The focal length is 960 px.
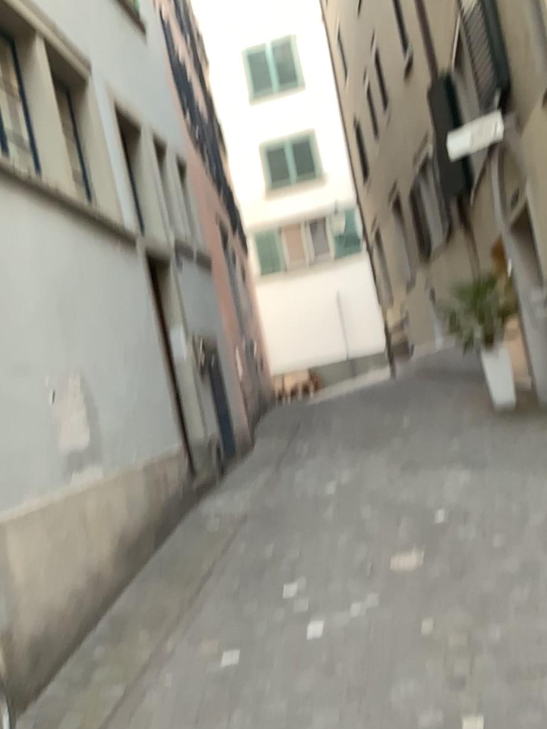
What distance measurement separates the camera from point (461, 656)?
3799 mm

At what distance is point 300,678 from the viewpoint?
3888mm

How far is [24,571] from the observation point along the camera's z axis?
4.42 meters

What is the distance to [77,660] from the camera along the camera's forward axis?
461cm
